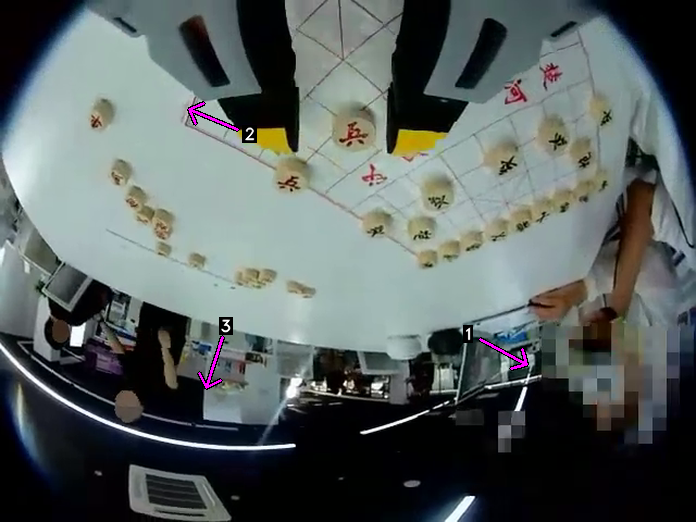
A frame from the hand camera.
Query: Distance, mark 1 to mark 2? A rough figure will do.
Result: Just about 617 cm.
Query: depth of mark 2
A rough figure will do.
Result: It's about 10 cm away.
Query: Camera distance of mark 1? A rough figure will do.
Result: 364 cm.
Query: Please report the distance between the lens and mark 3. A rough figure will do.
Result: It's about 283 cm away.
